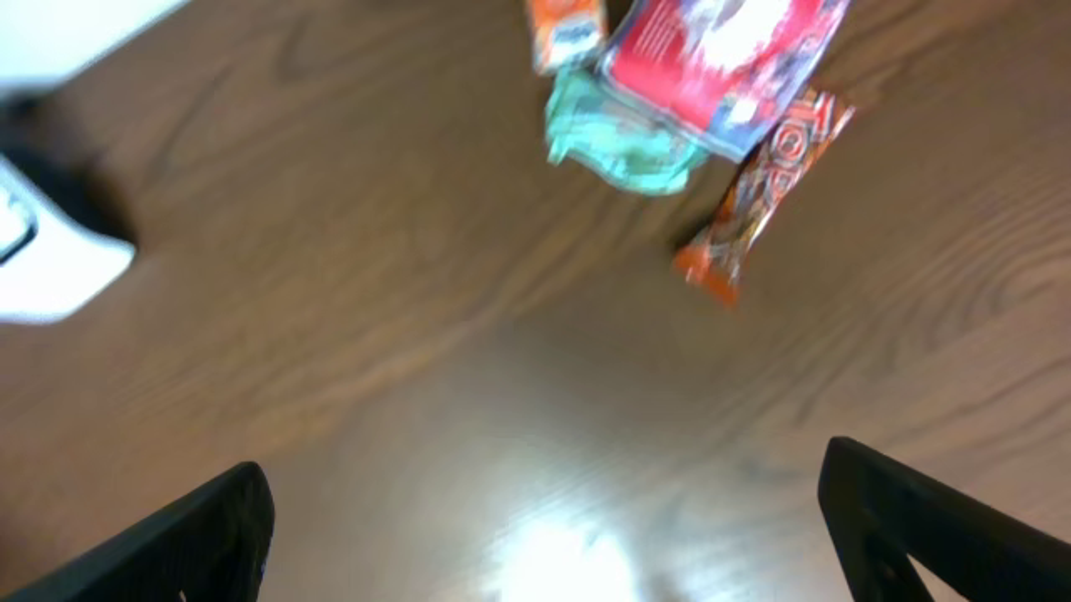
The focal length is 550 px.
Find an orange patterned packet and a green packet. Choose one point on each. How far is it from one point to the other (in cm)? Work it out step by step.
Orange patterned packet: pixel (815, 117), depth ≈ 38.5 cm
Green packet: pixel (620, 141), depth ≈ 38.2 cm
Offset across the image ≈ 14.2 cm
Depth offset = 38.5 - 38.2 = 0.3 cm
Distance = √(offset across the image² + depth offset²) = √(14.2² + 0.3²) = 14.2 cm
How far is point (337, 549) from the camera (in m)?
0.43
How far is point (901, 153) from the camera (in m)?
0.40
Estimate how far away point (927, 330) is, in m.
0.40
